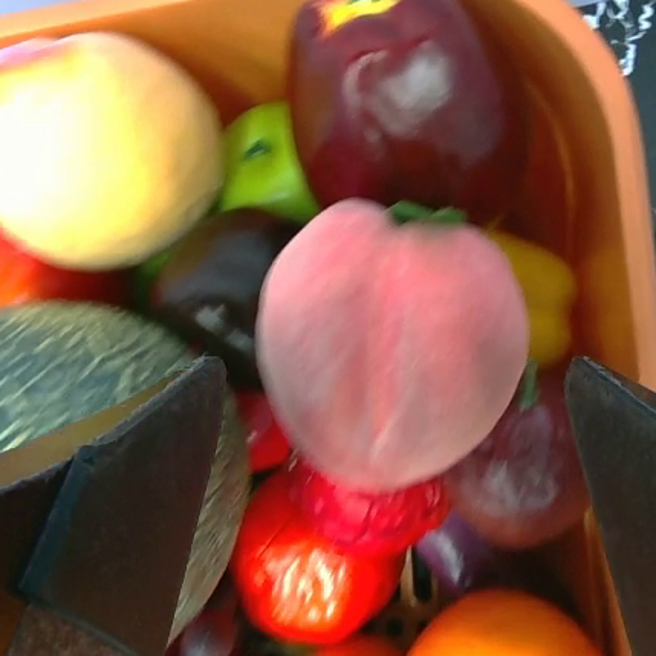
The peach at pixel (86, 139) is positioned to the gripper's left.
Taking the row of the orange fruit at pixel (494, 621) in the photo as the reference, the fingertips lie above it.
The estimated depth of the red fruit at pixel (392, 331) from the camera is 14 cm.
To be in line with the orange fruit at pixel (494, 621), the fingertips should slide 3 cm right.
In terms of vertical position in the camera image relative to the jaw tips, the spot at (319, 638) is further down.
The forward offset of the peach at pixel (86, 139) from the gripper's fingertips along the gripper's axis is 6 cm.
